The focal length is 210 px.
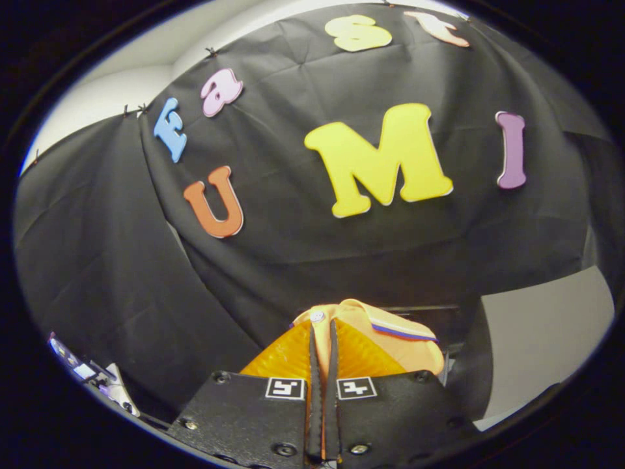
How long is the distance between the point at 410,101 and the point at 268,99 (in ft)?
1.338

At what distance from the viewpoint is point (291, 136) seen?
1.793 feet

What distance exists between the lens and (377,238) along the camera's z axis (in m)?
0.632

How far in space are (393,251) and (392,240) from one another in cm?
4.5

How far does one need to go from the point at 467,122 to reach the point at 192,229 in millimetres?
1113

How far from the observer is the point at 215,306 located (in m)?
0.912

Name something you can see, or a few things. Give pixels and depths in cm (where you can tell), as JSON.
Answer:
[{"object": "orange garment", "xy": [405, 344], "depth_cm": 10.7}, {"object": "pale panel", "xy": [541, 326]}]

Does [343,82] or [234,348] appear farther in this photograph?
[234,348]

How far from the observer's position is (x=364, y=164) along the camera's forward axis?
528mm

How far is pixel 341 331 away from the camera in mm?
116

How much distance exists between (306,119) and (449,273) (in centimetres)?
72.1

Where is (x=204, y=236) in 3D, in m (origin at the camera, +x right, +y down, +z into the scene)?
(-0.481, 0.010, 0.841)

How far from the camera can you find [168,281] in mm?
742

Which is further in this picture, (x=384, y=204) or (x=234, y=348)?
(x=234, y=348)

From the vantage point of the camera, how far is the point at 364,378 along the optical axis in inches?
2.43

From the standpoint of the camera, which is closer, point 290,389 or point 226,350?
point 290,389

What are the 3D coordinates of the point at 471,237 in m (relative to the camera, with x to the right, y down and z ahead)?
(0.504, 0.009, 0.526)

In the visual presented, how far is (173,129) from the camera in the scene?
618mm
